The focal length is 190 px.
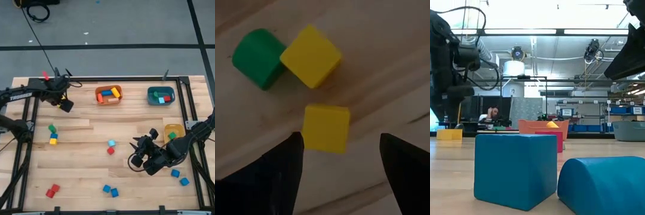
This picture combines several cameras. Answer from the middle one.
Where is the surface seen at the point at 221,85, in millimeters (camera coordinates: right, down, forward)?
(-79, -17, 152)

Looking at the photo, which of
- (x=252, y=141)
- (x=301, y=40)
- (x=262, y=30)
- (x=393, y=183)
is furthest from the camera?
(x=252, y=141)

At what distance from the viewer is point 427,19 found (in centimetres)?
13.3

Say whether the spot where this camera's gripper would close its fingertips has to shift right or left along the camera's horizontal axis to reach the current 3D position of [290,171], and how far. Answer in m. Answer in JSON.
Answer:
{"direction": "left", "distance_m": 0.026}

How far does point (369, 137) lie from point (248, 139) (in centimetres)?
9.6

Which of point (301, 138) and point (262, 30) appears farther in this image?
point (262, 30)

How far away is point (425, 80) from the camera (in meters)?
0.139

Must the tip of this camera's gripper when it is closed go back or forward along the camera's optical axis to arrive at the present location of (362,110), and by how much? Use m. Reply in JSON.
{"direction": "forward", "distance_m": 0.037}

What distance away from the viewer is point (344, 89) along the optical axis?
0.475 feet

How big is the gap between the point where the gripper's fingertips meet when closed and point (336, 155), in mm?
47

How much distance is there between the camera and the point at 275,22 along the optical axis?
14.2 cm

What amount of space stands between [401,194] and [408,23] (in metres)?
0.113

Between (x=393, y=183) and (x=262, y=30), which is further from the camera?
(x=262, y=30)

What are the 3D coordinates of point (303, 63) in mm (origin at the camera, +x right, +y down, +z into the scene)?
(-11, -26, 113)

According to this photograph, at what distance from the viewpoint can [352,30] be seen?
138 millimetres

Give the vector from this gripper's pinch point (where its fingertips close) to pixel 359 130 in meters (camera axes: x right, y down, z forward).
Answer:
(0.016, -0.002, 0.039)

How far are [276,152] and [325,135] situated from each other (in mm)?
44

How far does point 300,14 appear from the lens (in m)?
0.140

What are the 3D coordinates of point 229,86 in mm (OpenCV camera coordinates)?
(-72, -16, 152)

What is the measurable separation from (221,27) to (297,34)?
2.28 inches

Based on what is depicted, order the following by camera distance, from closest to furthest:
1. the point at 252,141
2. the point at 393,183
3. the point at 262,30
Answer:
the point at 393,183
the point at 262,30
the point at 252,141

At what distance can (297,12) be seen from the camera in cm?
14.0

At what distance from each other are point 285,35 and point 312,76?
50 millimetres

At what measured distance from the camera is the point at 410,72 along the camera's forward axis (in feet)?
0.456

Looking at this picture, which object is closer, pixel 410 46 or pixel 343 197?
pixel 410 46

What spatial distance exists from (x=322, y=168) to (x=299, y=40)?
0.099 meters

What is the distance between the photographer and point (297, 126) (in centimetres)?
15.1
